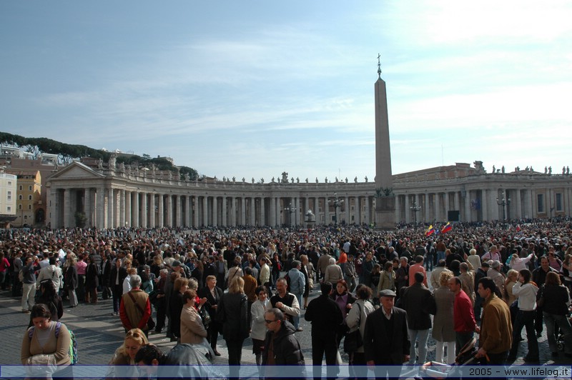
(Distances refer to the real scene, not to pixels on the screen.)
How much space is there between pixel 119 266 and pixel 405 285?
7.54 m

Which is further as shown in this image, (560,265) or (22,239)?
(22,239)

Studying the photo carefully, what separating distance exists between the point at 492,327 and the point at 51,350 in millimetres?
5158

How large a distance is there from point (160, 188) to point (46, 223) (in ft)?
59.0

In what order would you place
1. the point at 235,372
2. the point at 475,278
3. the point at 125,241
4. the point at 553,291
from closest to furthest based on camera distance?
the point at 235,372
the point at 553,291
the point at 475,278
the point at 125,241

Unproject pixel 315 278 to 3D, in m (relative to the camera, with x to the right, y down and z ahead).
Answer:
(1.29, 3.88, 21.84)

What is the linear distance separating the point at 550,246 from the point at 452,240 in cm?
720

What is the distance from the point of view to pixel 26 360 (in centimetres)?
543

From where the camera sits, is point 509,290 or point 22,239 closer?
point 509,290

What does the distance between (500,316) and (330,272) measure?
617 cm

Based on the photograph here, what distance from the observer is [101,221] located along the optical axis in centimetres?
6481

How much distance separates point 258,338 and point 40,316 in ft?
11.6

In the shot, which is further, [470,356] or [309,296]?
[309,296]

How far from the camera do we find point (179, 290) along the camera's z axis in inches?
332

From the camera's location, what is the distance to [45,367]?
5.34 m

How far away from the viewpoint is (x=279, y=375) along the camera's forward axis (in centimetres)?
549

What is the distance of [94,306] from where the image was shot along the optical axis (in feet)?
50.2

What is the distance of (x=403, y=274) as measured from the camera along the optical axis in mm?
11734

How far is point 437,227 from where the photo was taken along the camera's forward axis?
47469 mm

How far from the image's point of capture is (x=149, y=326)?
27.8 ft

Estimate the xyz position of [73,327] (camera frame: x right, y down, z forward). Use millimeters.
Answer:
(-5065, 3278, 11930)

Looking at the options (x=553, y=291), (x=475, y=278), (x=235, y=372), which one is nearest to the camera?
(x=235, y=372)

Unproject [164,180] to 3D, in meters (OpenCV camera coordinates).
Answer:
(-18.87, -1.49, 77.56)
